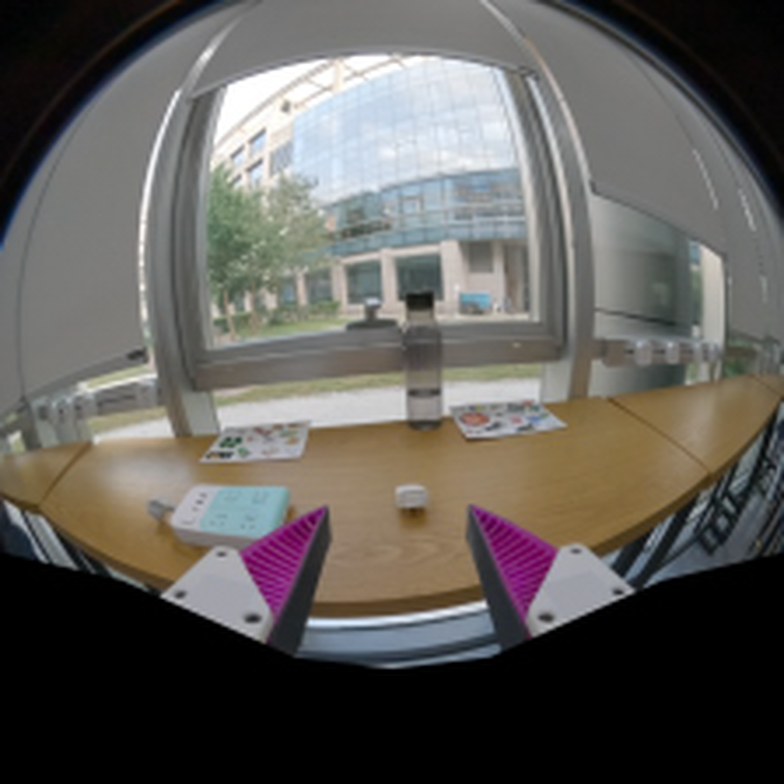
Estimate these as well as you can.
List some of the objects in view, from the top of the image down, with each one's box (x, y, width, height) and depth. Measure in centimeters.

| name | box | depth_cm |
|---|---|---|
| clear water bottle | [402, 290, 39, 140] | 51.9 |
| sticker sheet | [452, 399, 115, 39] | 57.6 |
| sticker sheet | [200, 420, 108, 42] | 56.3 |
| power strip | [172, 483, 118, 67] | 30.6 |

